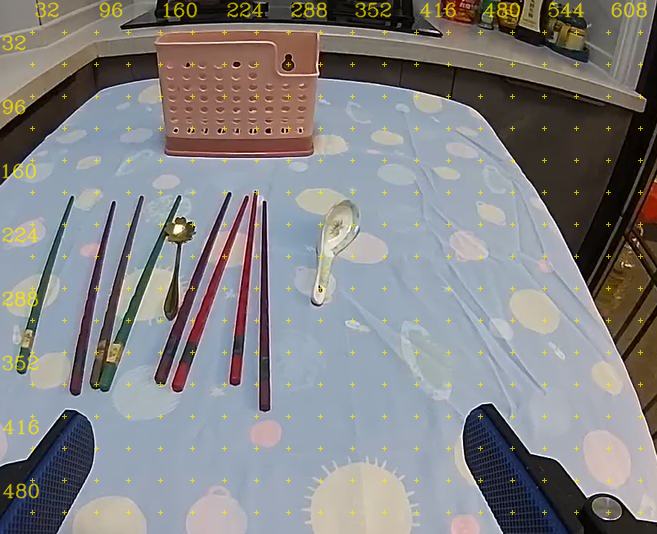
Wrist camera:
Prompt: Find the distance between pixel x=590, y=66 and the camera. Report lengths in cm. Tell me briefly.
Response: Estimated at 104.7 centimetres.

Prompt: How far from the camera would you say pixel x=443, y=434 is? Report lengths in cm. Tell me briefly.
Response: Approximately 28.6 centimetres.

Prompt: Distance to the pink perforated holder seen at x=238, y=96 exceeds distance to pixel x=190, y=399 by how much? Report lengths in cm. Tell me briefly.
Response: 21.1 centimetres, approximately.

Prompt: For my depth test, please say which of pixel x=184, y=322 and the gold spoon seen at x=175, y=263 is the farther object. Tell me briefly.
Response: The farther one is the gold spoon seen at x=175, y=263.

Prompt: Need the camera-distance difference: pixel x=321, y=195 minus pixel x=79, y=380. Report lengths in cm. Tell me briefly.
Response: The gap is 20.7 centimetres.

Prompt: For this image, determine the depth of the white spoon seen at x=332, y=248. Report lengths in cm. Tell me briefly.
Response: It's 41.8 centimetres away.

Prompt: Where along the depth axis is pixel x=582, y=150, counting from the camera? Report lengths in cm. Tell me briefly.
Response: I'd estimate 103.1 centimetres.

